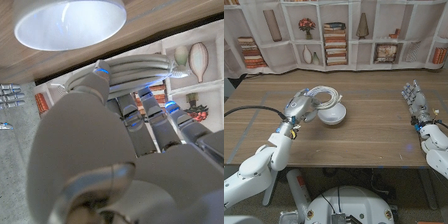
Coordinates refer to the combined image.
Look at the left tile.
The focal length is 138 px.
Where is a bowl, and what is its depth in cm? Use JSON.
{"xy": [69, 22], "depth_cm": 20.9}
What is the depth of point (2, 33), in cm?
26.7
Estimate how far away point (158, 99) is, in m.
0.571
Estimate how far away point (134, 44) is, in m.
0.559
